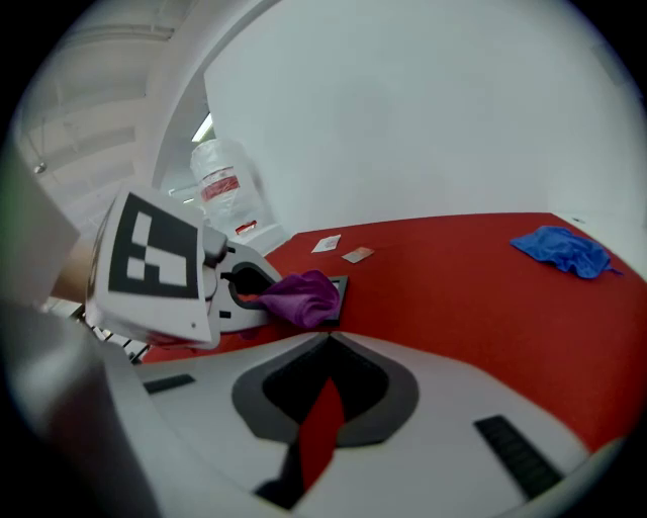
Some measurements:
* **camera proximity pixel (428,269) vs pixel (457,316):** Pixel (457,316).
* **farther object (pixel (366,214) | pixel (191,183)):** Pixel (191,183).
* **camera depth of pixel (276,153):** 63.4cm.
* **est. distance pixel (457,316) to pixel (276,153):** 86.0cm.
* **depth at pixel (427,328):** 17.1cm.
